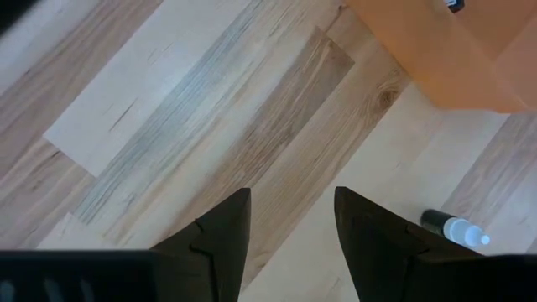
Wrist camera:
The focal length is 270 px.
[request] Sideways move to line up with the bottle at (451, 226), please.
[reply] 4.6 in to the right
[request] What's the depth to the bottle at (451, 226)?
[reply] ~7.5 in
